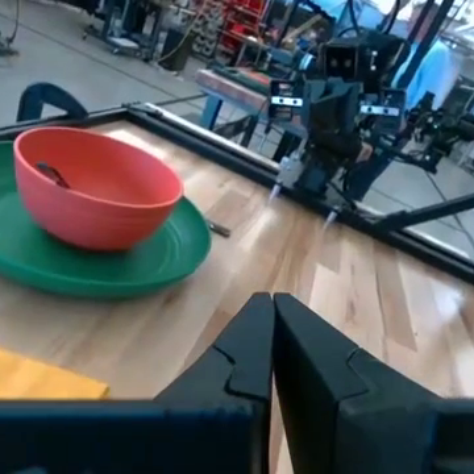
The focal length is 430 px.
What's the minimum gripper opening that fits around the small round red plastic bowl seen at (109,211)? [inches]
about 4.9 inches
